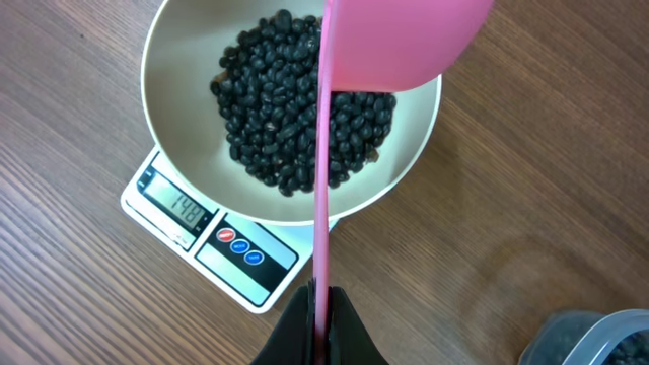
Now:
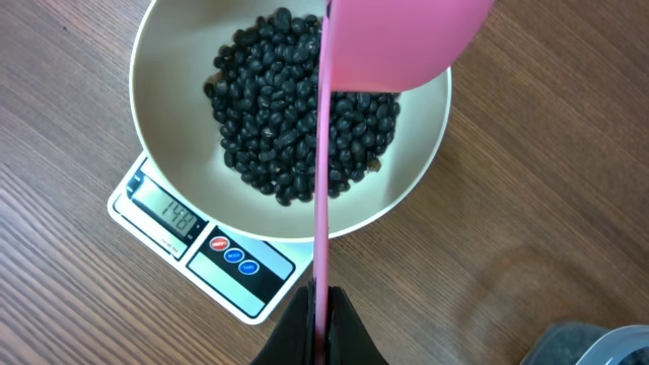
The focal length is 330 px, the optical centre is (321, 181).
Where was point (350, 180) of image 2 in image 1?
[349, 171]
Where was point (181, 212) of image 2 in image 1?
[189, 205]
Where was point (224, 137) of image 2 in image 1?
[229, 132]
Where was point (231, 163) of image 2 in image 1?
[236, 156]
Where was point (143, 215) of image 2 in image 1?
[154, 208]
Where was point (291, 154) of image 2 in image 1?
[293, 147]
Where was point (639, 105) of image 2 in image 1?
[636, 97]
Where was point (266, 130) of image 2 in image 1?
[268, 124]
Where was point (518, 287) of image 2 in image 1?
[519, 277]
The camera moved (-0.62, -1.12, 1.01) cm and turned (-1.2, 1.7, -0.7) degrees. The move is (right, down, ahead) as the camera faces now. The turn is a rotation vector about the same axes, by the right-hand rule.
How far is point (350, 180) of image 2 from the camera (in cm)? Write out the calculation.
Same point in image 1: (349, 171)
Lens distortion: small
Corrected for the turn = (349, 171) rotated by (1.2, -1.7, 0.7) degrees = (339, 164)
Shift in y = 164 - 180 = -16 px
Pixels from centre = 164 - 181 = -17 px
Depth = (focal length * move down - pixels from centre * move ahead) / shift = (330 * (-1.12) - (-17) * 1.01) / (-16) = (-369.6 - (-17.17)) / (-16) = -352.43 / (-16) = 22.0 cm
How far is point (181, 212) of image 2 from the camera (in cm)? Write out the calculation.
Same point in image 1: (189, 205)
Lens distortion: small
Corrected for the turn = (189, 205) rotated by (1.2, -1.7, 0.7) degrees = (177, 197)
Shift in y = 197 - 212 = -15 px
Pixels from centre = 197 - 181 = 16 px
Depth = (focal length * move down - pixels from centre * move ahead) / shift = (330 * (-1.12) - 16 * 1.01) / (-15) = (-369.6 - 16.16) / (-15) = -385.76 / (-15) = 25.7 cm
